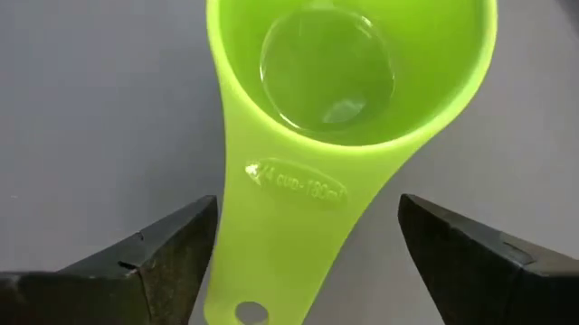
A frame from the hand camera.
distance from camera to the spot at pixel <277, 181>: 7.6 cm
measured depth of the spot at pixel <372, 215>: 13.4 cm
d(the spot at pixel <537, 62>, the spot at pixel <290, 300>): 16.1 cm
